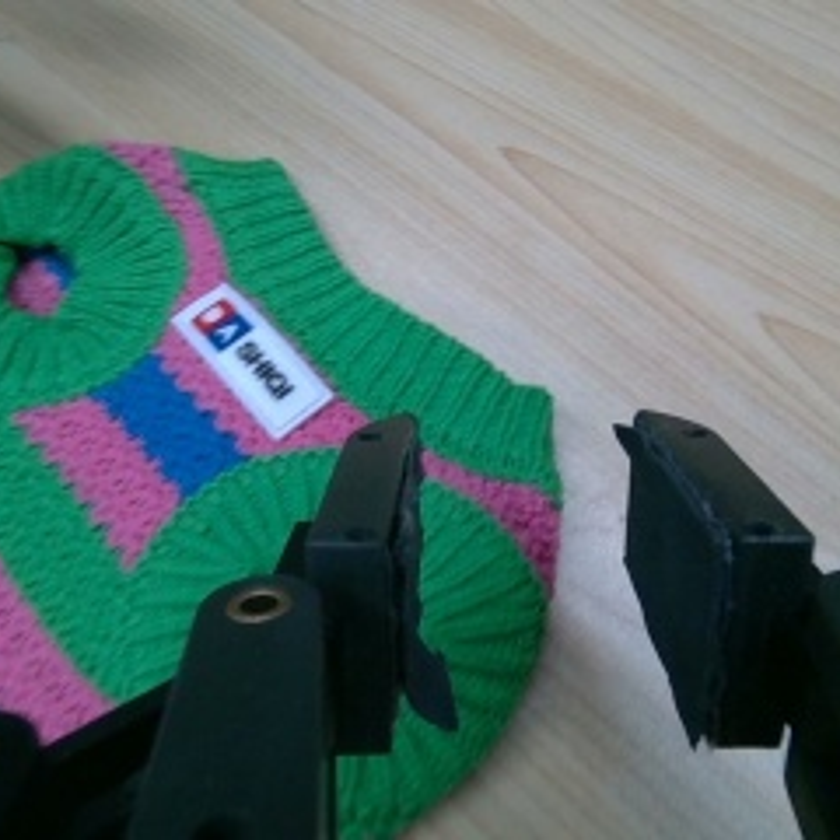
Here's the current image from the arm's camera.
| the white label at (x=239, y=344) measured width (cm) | 1.5 |
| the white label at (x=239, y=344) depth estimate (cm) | 15.4 |
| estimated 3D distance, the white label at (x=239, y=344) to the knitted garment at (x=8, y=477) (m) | 0.050 |
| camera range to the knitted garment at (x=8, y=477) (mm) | 143 |
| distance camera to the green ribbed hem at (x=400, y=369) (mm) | 151 |
